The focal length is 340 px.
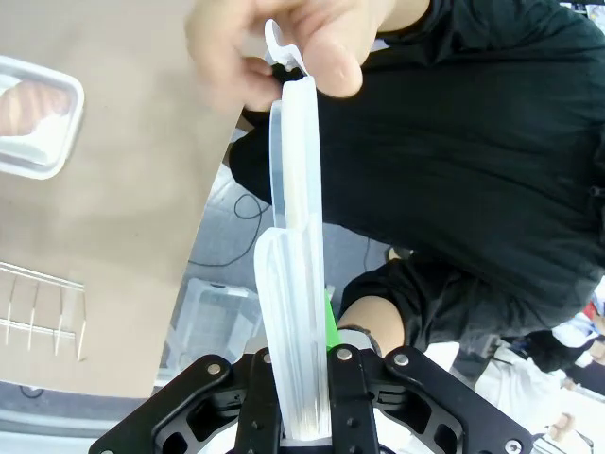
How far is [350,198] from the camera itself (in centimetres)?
48.4

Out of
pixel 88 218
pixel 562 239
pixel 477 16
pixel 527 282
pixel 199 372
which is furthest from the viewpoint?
pixel 88 218

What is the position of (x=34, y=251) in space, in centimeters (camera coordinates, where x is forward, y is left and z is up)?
(39.2, 38.7, -2.3)

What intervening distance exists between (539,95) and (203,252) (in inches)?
56.07

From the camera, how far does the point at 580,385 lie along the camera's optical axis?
209.2cm

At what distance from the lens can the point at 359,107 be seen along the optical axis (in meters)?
0.444

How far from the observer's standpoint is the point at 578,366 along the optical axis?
2.065m

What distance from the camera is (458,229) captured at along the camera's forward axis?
15.21 inches

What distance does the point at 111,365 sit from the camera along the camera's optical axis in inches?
19.82

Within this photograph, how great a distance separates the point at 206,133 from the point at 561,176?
0.497 metres

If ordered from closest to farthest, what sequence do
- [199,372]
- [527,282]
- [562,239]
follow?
[199,372] → [562,239] → [527,282]

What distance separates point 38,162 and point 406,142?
19.35 inches

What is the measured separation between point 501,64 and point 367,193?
245 millimetres

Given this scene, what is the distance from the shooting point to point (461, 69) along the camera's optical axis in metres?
0.344

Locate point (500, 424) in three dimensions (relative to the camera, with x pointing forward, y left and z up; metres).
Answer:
(0.068, -0.051, -0.048)

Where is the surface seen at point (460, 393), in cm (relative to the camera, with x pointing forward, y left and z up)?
(8.2, -4.4, -4.4)

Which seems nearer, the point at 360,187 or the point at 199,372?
the point at 199,372

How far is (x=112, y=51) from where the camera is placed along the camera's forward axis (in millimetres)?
388

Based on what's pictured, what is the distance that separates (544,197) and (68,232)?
623 millimetres

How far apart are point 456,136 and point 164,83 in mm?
409

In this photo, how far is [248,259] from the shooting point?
166.1 centimetres

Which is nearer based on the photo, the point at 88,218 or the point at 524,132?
the point at 524,132
